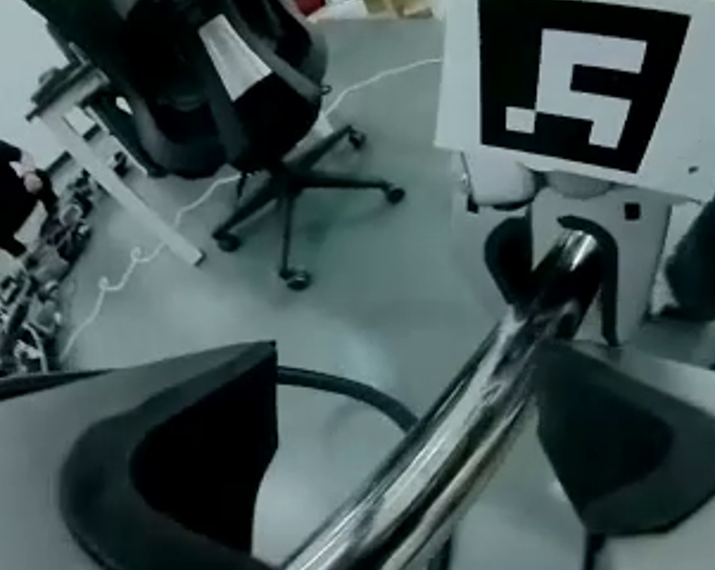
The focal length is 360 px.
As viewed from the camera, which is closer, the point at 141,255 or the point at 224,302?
the point at 224,302

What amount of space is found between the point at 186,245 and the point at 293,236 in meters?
0.421

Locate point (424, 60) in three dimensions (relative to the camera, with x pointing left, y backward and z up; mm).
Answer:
(-307, -1479, 1075)

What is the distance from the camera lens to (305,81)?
72.2cm

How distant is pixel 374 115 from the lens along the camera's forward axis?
1.400 m

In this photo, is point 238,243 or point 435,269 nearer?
point 435,269

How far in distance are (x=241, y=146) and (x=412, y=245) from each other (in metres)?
0.530

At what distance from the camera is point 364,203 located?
1163 millimetres

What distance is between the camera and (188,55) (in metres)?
0.574

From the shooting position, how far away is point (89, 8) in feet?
1.436

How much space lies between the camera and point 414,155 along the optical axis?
1175 mm

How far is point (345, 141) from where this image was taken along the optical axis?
1386mm

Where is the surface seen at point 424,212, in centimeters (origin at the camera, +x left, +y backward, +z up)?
(-19.6, -103.8, 21.0)

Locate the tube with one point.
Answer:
(459, 450)

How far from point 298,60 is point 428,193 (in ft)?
1.829

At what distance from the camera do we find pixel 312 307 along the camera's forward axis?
3.440 ft

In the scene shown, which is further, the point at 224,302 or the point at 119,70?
the point at 224,302

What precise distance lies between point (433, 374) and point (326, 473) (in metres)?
0.328
